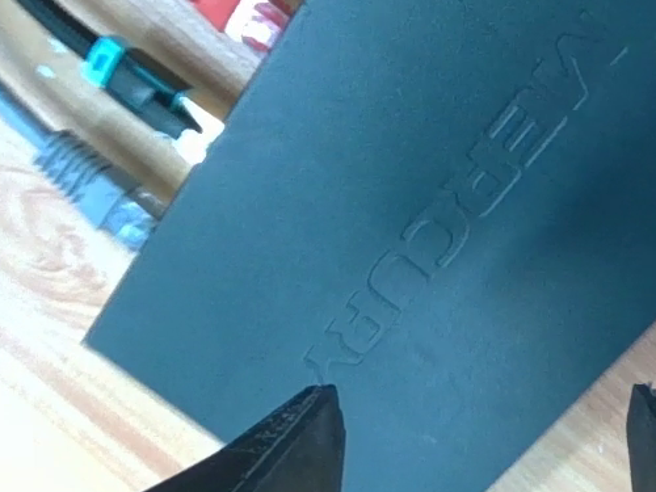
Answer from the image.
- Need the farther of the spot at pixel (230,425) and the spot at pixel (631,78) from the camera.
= spot at pixel (230,425)
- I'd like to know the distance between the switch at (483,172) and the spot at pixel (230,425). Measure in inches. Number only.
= 3.5
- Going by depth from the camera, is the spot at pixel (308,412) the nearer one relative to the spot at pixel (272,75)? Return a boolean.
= true
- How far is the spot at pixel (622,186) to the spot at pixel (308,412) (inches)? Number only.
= 3.2
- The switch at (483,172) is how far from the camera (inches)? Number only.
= 6.9
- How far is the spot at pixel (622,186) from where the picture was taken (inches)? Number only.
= 6.6
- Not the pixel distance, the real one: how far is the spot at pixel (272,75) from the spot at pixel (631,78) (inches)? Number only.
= 2.9
